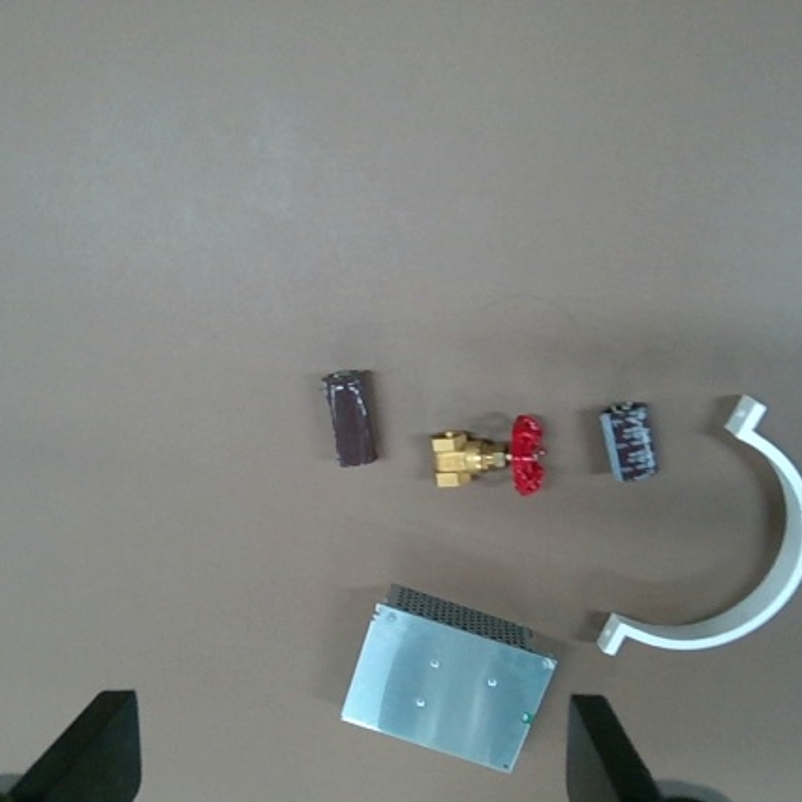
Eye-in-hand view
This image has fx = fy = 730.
In order to align with the small dark electrolytic capacitor, should the arm translate left or right?
Answer: Right.
Question for the scene: gripper goes 60 centimeters ahead in its facing direction — is the small dark electrolytic capacitor still beyond it?
Answer: No.
As viewed from the wrist camera, by how much is the small dark electrolytic capacitor above or below the gripper's line?
Answer: Up 4.8 centimeters.
